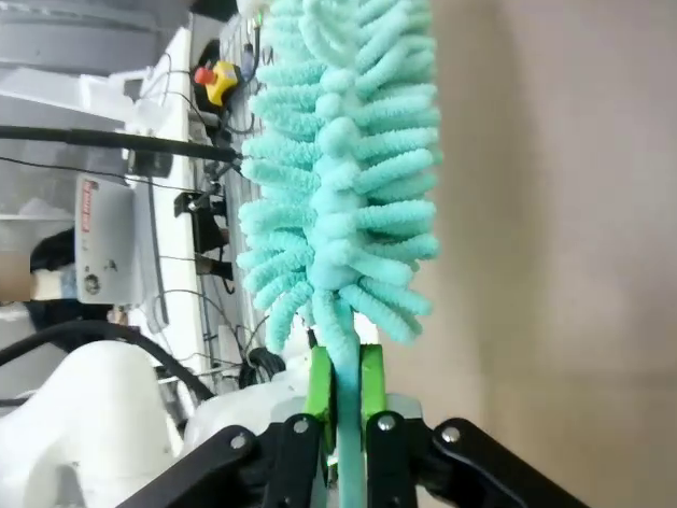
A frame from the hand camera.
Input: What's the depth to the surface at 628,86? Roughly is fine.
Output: Approx. 19 cm
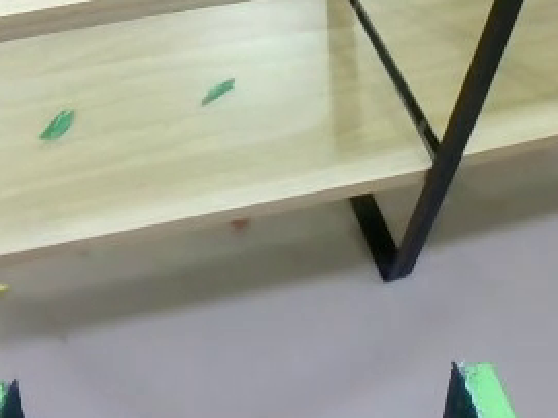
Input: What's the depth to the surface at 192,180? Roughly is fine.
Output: Approx. 47 cm
